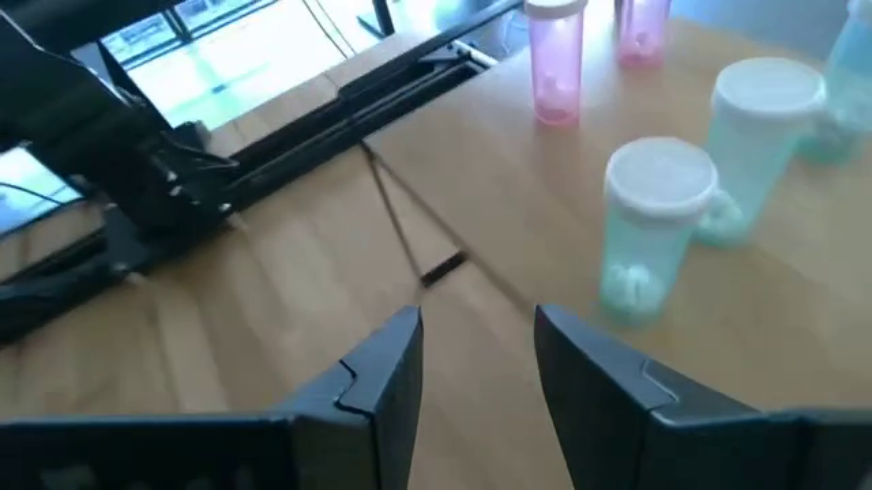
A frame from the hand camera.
Reading the picture downward from its upper edge, which comes last, the pink bottle near 555,90 or the cap near 661,172? -> the cap
A laser rangefinder at the camera fires one pulse that strikes both the cap near 661,172 and the pink bottle near 555,90. Does the reflection off the cap near 661,172 come back later? -> no
